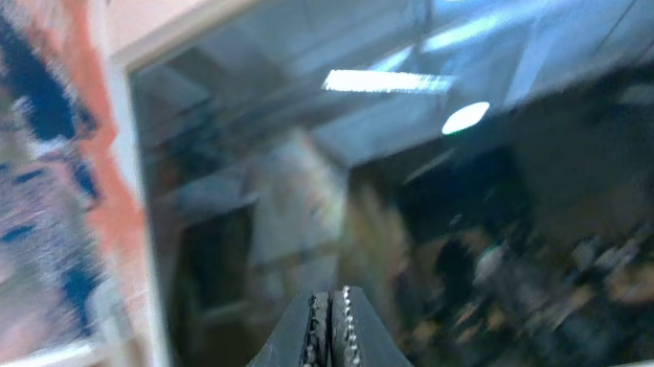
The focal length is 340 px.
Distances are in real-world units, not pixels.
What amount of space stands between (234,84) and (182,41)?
172mm

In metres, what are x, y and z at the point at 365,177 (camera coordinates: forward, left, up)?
(0.603, -0.069, 0.011)

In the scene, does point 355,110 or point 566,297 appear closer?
point 566,297

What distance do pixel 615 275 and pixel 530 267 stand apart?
0.111m

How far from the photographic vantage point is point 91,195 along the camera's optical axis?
0.620 m

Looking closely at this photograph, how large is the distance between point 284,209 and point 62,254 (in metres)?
0.367

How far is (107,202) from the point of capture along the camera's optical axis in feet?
2.120

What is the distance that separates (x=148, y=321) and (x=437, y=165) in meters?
0.628

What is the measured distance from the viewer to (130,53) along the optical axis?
78.7cm

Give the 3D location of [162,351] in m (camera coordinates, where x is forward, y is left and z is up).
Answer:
(0.680, 0.331, -0.340)

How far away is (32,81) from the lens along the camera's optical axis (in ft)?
1.886

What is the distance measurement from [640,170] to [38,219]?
90.7cm

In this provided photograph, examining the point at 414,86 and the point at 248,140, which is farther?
the point at 248,140

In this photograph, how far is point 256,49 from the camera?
0.696 meters

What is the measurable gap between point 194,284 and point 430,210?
1.595 ft

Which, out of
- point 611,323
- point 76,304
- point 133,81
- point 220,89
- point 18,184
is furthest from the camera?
point 133,81

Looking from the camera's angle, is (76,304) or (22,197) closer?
(22,197)

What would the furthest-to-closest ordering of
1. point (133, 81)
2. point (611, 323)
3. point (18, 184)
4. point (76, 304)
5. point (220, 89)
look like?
point (133, 81), point (220, 89), point (76, 304), point (18, 184), point (611, 323)

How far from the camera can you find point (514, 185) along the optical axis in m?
0.530

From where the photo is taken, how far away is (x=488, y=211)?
1.765 ft

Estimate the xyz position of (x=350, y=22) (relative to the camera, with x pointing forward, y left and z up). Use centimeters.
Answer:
(64.1, -4.4, 30.4)

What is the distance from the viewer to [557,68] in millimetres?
525

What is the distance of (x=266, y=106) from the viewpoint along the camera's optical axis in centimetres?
67.8
